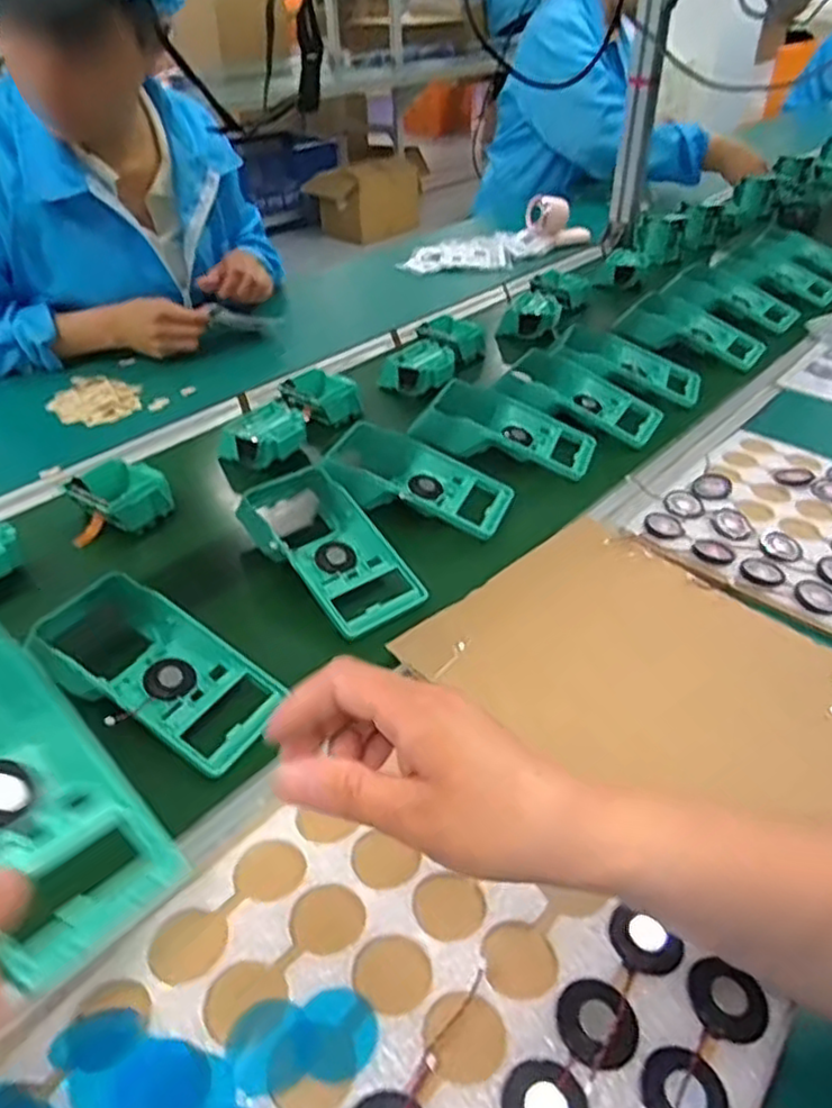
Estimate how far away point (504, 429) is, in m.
0.77
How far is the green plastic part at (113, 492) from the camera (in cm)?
70.8
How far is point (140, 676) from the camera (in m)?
0.50
